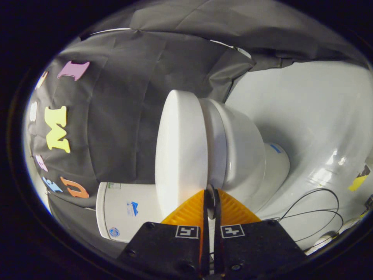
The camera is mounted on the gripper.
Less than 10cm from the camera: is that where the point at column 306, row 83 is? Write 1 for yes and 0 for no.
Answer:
0
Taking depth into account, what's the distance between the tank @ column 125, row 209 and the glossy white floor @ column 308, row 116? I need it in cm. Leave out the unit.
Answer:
86.0
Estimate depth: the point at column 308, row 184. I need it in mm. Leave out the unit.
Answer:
257
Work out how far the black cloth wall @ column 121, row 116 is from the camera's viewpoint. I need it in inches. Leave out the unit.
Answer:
32.0
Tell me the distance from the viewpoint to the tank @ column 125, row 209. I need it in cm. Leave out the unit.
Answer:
38.1
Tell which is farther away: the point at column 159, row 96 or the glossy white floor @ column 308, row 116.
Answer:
point at column 159, row 96
